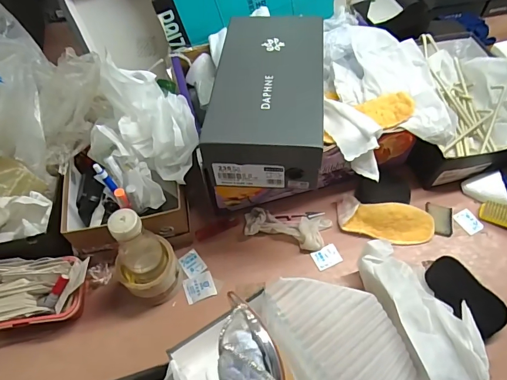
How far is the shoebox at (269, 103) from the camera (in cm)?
60.1
